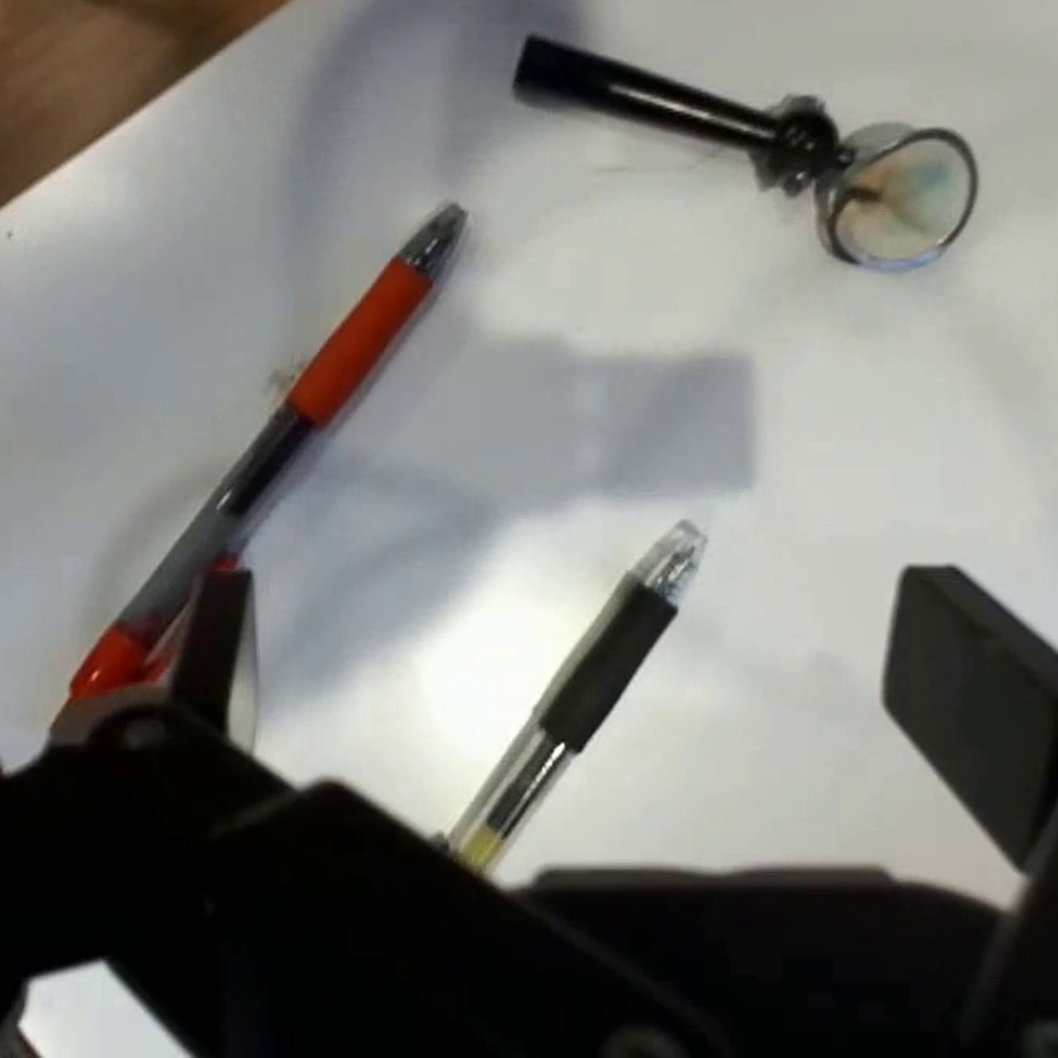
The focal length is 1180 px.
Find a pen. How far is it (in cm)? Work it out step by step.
Position in the image: (341, 365)
Opposite edges: (95, 696), (463, 210)
Apparent size = sqrt((463 - 95)^2 + (696 - 210)^2) = 610 px
True size ≈ 13.3 cm
Distance = focal length * true size / apparent size = 1180 * 13.3 / 610 = 25.7 cm
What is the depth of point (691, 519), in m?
0.266
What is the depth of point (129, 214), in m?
0.260
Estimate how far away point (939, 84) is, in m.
0.259
